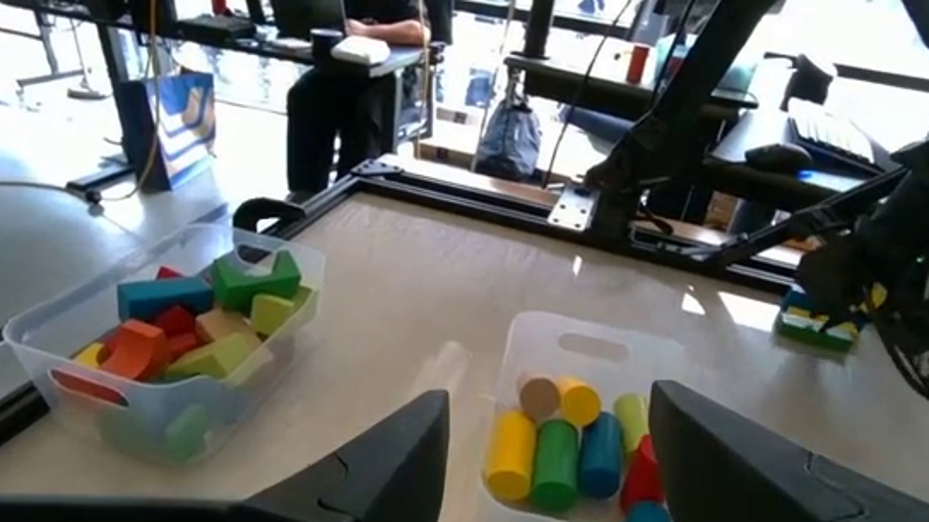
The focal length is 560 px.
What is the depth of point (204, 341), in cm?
42.0
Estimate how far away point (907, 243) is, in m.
0.481
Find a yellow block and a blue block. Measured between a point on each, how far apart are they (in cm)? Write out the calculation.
Yellow block: pixel (510, 461), depth ≈ 37.3 cm
Blue block: pixel (144, 298), depth ≈ 40.3 cm
Offset across the image ≈ 28.8 cm
Depth offset = 40.3 − 37.3 = 3.0 cm
Straight-line distance = √(offset across the image² + depth offset²) = √(28.8² + 3.0²) = 29.0 cm
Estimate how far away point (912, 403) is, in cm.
54.8
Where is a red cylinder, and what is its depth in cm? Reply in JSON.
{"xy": [642, 488], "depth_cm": 36.1}
